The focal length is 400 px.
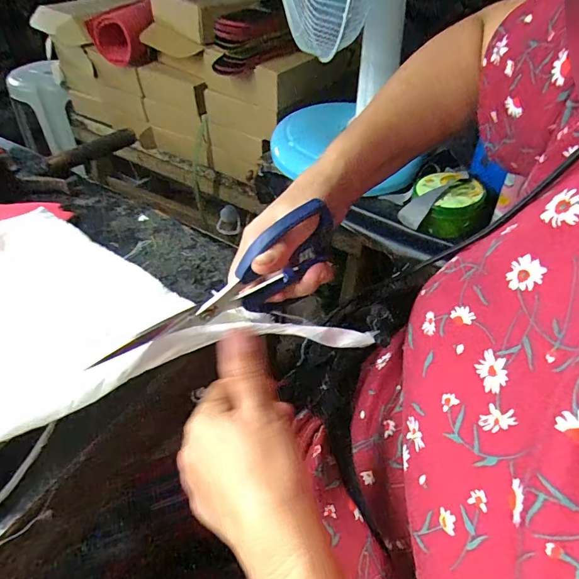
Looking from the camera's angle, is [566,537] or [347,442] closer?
[566,537]

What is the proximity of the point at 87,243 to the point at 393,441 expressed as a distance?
1.133 ft

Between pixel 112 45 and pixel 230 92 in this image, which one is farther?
pixel 112 45

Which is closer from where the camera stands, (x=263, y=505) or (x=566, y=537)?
(x=566, y=537)

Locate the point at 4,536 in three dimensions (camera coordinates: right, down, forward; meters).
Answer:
(-0.190, 0.164, 0.263)

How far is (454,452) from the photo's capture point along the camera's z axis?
0.709 ft

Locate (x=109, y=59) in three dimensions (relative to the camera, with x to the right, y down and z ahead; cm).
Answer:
(-49.2, -62.8, 107.9)

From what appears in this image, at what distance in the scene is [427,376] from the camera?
0.251 metres

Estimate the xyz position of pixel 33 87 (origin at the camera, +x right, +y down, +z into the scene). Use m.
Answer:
(-0.930, -0.734, 1.434)

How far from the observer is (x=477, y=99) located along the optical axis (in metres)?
0.327

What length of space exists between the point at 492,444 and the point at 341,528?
155 millimetres

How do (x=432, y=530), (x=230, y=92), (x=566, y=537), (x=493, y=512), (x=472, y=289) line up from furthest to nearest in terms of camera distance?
(x=230, y=92) > (x=472, y=289) > (x=432, y=530) > (x=493, y=512) > (x=566, y=537)

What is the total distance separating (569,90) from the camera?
0.224 meters

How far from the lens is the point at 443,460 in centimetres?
21.9

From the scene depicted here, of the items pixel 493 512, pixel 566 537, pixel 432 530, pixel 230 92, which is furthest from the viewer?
pixel 230 92

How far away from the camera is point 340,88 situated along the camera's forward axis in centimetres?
94.3

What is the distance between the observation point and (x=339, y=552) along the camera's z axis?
0.959 ft

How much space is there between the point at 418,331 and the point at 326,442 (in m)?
0.138

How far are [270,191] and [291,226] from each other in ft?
1.788

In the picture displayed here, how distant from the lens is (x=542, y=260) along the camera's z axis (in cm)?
20.2

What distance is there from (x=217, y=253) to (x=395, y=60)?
518 mm

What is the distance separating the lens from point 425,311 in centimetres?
28.0

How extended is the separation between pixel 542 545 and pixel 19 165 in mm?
659
